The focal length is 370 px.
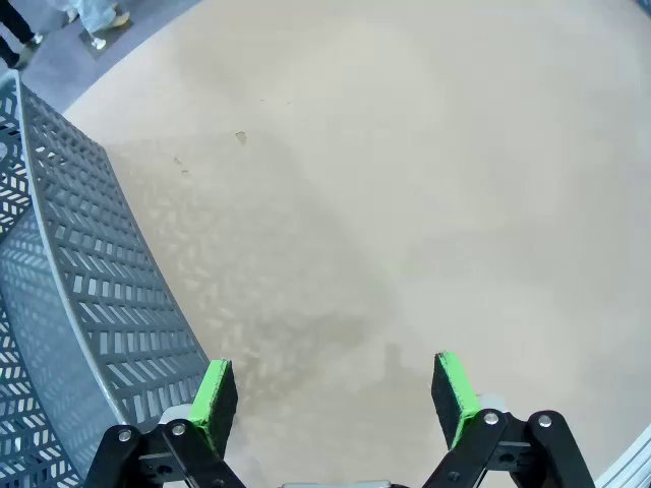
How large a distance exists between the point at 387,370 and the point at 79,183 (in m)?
0.251

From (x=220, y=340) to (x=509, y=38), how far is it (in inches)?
13.95

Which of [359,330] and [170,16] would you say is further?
[170,16]

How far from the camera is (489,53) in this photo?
266mm

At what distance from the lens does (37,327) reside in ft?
0.911

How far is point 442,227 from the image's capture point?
0.248 meters

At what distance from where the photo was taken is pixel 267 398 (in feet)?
0.802

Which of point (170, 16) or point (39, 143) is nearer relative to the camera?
point (39, 143)

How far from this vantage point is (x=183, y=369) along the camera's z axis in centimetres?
21.3

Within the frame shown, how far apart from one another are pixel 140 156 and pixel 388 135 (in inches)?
8.39

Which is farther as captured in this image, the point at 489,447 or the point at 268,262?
the point at 268,262

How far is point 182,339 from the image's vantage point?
24.0 cm

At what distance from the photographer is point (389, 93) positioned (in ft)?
0.888

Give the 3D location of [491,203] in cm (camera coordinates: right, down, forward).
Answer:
(12.1, -3.0, 24.6)

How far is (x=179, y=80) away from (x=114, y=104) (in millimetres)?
79

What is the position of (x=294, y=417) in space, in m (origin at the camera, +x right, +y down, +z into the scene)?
(-0.021, 0.120, 0.240)

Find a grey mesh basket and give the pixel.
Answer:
(61, 304)

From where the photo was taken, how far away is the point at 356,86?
27.5 centimetres
